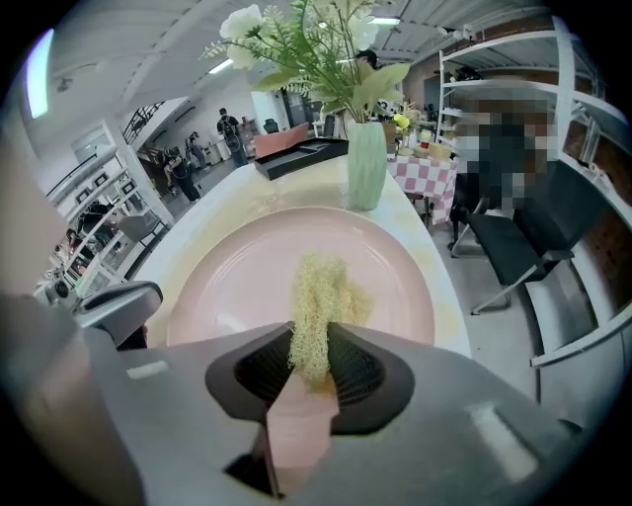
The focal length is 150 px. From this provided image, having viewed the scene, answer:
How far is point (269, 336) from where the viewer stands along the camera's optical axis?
0.078 metres

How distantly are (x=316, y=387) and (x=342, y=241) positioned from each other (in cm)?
14.8

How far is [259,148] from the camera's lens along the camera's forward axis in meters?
1.397

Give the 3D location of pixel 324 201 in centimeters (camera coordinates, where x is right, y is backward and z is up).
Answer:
(2.4, -26.6, 8.8)

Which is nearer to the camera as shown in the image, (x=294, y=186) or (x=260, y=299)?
(x=260, y=299)

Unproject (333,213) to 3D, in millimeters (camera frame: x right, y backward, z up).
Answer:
(27, -184, 44)

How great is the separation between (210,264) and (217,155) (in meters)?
5.265

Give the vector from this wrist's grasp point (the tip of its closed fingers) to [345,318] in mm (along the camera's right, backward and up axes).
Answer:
(34, -5, -3)

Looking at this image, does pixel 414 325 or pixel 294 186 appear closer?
pixel 414 325

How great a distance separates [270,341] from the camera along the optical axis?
0.236 feet

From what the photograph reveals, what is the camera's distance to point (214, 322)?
137mm

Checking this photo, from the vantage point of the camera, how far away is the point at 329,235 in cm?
18.7

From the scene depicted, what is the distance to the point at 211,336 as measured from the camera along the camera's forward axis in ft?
0.415

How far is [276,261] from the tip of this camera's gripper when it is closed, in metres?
0.092

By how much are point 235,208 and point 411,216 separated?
1.170ft

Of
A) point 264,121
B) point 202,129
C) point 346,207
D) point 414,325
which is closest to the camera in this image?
point 414,325

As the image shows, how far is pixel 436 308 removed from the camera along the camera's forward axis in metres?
0.111

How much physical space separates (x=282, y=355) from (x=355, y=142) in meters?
0.227

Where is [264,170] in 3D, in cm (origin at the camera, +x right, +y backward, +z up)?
(-14.1, -40.6, 23.5)

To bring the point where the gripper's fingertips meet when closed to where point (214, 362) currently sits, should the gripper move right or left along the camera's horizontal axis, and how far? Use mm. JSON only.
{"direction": "left", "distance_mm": 31}

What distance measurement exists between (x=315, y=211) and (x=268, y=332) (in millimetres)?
152

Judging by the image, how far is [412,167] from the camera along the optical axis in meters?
0.755

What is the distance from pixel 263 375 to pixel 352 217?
0.166 m

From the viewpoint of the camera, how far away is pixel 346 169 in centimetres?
35.7

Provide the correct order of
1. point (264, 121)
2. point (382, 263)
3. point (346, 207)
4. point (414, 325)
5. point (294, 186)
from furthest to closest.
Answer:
point (264, 121), point (294, 186), point (346, 207), point (382, 263), point (414, 325)

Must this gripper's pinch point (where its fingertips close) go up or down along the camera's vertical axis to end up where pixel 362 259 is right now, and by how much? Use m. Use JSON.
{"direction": "up", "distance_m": 0.042}

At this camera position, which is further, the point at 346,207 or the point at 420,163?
the point at 420,163
